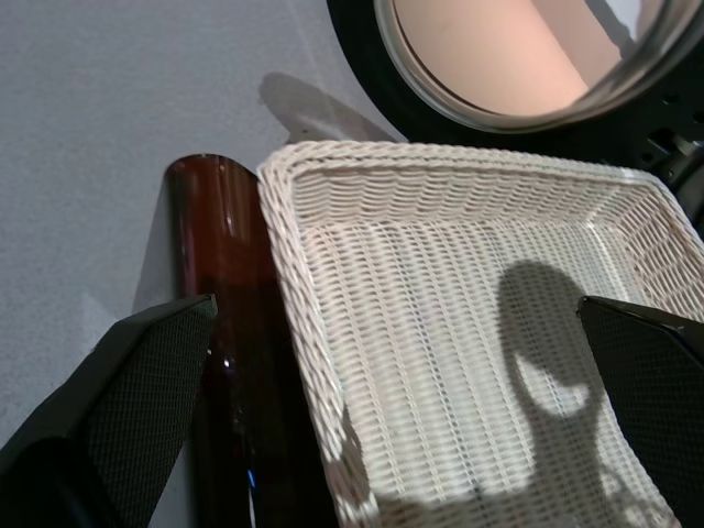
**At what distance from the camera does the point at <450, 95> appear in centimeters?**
39.3 cm.

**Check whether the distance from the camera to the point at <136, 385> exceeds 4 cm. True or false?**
True.

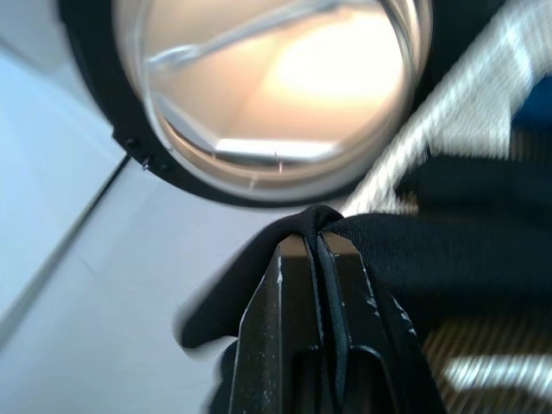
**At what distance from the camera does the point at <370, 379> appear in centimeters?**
6.5 cm.

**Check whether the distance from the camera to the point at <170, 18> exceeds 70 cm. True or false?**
False.

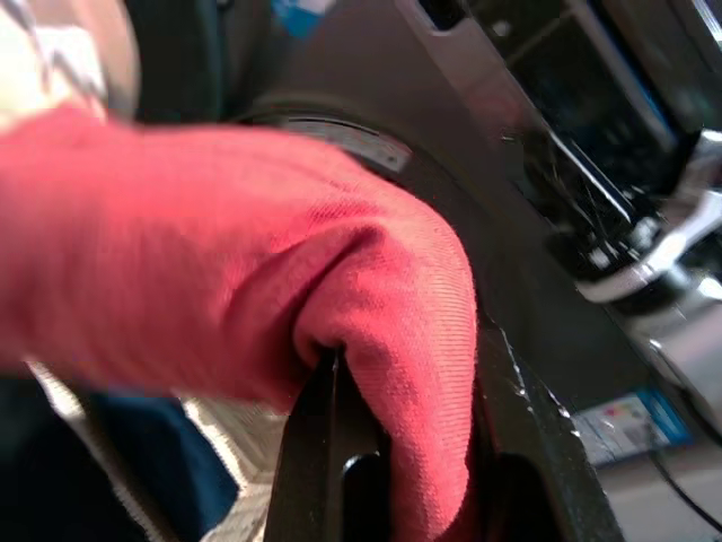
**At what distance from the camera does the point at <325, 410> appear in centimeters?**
7.8 cm.

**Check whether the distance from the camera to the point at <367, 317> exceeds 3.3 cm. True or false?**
True.

